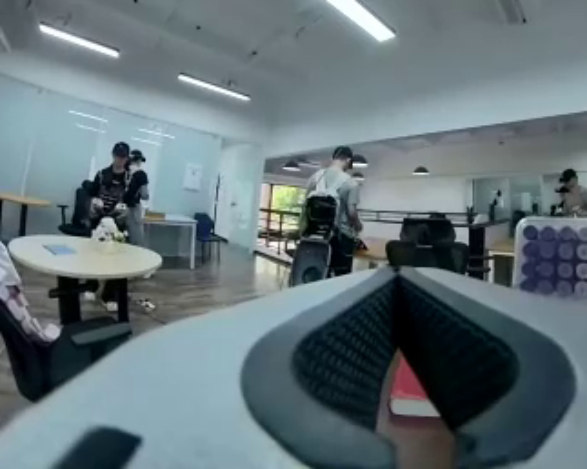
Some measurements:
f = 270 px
[INFO] spatial distance pixel (366, 197) to pixel (209, 20) (cm): 468
[INFO] 3D distance between pixel (160, 80) and pixel (213, 39) (cm): 127
[INFO] estimated depth of pixel (182, 171) (cm): 509
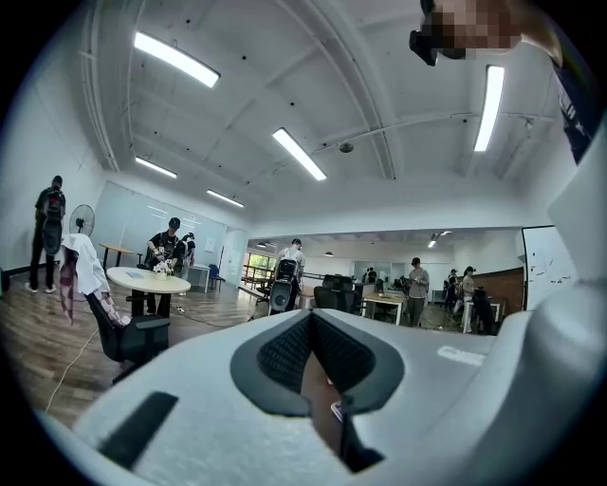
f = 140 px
[INFO] spatial distance pixel (187, 190) to pixel (246, 175) (cm): 204
[INFO] 3D distance between pixel (233, 177) and pixel (208, 171) (cm): 82
[INFO] estimated depth of pixel (246, 175) (cm): 398
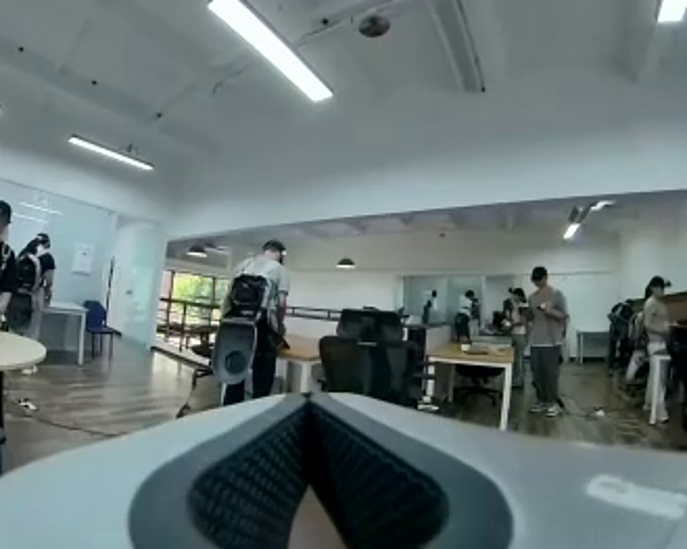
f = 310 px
[INFO] spatial distance pixel (527, 136) to pixel (404, 15) (cm): 158
[INFO] 3D distance between pixel (520, 403) and pixel (418, 17) (cm): 442
[INFO] estimated depth of pixel (170, 84) (cm): 314
